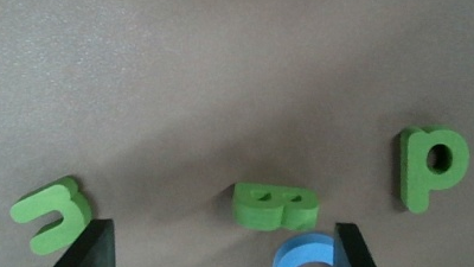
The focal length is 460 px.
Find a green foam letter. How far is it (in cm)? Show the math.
Position in the image: (423, 178)
Edges: (401, 169), (466, 169)
Apparent size = 466 - 401 = 65 px
Actual size ≈ 2.5 cm
Distance = focal length * actual size / apparent size = 460 * 2.5 / 65 = 17.7 cm
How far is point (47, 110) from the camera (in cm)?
17.1
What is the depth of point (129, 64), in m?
0.170
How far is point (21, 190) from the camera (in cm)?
17.6
